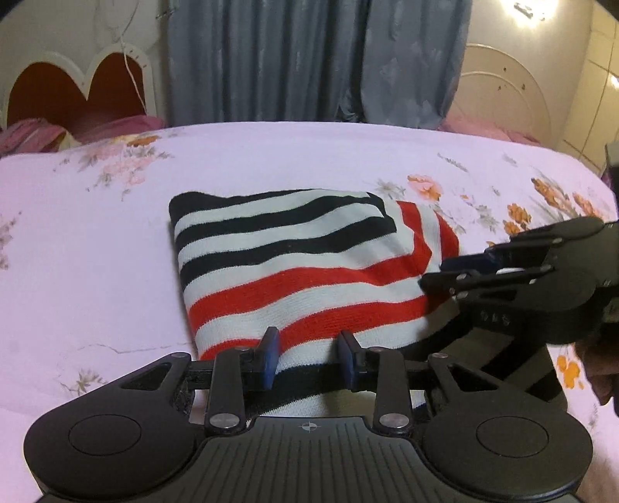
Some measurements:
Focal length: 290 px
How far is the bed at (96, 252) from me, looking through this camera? 224 millimeters
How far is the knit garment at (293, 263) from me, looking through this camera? 187 millimeters
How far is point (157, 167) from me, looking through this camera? 330 millimeters
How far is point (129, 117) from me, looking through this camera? 1139 millimeters
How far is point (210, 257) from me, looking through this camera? 186 millimeters
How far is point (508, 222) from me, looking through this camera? 343 millimeters
